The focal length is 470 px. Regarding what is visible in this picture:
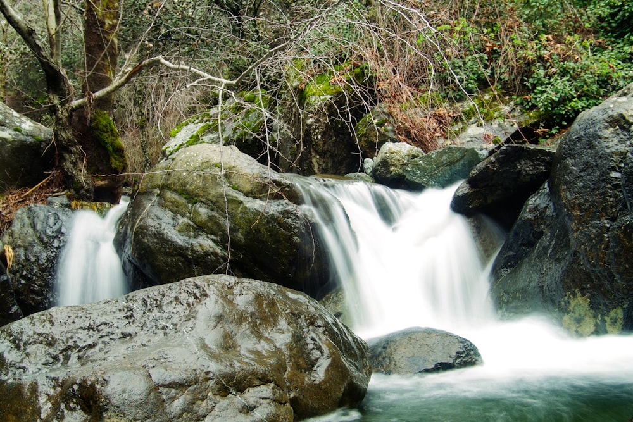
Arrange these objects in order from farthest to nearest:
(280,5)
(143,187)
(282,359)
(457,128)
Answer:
(280,5) > (457,128) > (143,187) > (282,359)

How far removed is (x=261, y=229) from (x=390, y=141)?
4.38m

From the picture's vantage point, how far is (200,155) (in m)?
5.20

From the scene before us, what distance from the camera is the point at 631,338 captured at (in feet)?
12.7

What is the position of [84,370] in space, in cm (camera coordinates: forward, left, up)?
(242, 119, -82)

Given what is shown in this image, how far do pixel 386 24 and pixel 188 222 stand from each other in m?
5.23

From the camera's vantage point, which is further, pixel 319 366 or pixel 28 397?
pixel 319 366

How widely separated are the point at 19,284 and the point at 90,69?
11.0 feet

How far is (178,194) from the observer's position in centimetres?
502

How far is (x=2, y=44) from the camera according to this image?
8469mm

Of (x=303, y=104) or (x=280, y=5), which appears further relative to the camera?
(x=280, y=5)

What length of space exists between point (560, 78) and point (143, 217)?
23.5 feet

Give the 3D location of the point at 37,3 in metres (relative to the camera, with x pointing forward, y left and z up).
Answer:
(12.74, 7.57, 5.63)

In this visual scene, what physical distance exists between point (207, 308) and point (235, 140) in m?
6.54

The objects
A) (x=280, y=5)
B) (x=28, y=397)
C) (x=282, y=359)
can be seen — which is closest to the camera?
(x=28, y=397)

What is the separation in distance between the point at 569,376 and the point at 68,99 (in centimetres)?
640

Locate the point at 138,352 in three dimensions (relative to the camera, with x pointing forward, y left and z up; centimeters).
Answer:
(260, 98, -78)

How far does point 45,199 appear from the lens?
20.3 feet

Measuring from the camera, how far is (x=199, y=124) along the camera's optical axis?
9453 mm

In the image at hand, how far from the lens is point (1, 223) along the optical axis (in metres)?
5.66

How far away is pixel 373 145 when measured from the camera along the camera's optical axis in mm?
8609

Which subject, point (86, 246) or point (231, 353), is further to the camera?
point (86, 246)

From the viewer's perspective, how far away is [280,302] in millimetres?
3258
